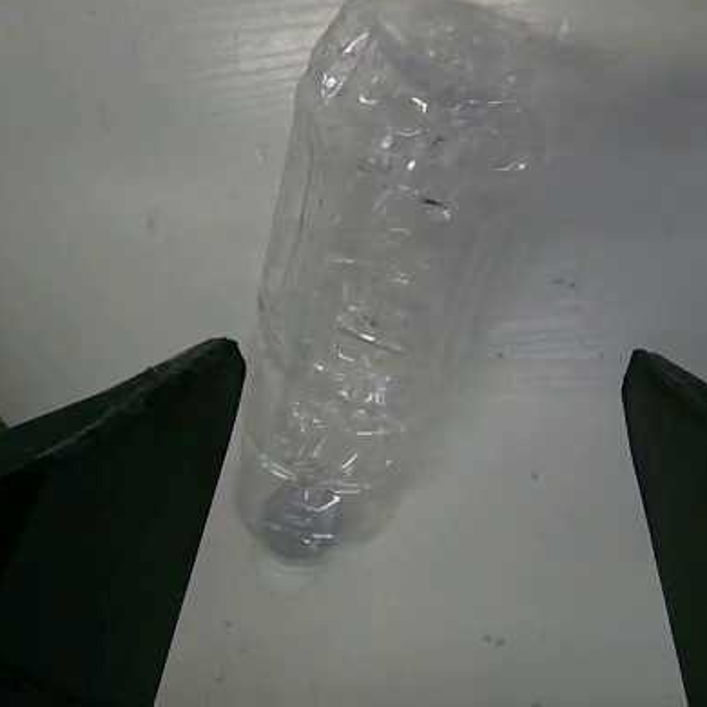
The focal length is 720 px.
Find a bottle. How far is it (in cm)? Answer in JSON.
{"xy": [419, 136], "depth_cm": 21.5}
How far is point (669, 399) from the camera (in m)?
0.117
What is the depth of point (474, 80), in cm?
20.7
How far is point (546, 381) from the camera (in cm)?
23.9
